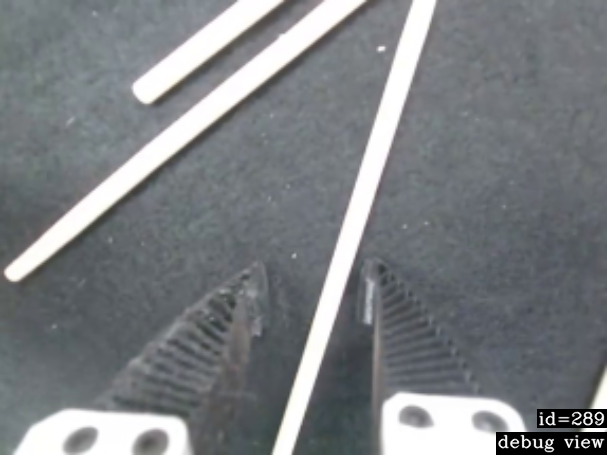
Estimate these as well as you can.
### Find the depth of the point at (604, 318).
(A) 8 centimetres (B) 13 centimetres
B

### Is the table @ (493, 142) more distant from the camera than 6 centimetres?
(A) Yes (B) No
A

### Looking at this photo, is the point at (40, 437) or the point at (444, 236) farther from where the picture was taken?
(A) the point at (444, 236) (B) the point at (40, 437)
A

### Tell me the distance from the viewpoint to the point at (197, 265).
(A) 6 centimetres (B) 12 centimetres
B

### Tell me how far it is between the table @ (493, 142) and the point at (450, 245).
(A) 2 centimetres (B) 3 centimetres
B

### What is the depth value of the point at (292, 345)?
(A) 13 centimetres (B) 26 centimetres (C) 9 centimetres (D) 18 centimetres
A

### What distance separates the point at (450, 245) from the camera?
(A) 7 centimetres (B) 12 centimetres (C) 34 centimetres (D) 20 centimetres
B

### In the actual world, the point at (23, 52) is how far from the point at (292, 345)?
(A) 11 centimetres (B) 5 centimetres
A

